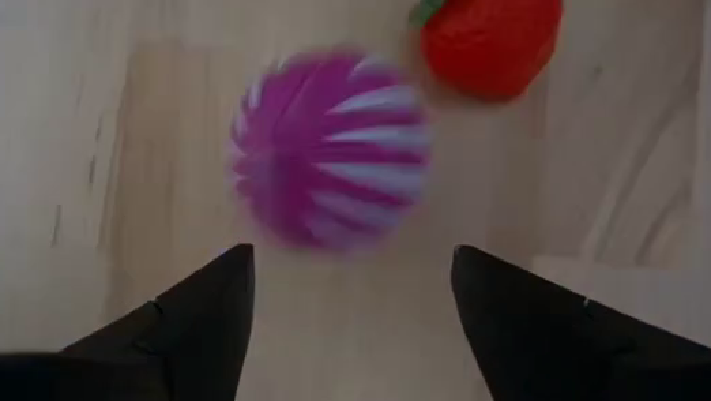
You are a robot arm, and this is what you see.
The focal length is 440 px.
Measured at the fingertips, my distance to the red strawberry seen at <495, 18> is 7 cm.
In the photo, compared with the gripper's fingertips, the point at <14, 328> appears lower.
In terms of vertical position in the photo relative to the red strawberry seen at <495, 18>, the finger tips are further down.
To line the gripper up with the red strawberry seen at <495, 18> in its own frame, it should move 4 cm right and 6 cm up.
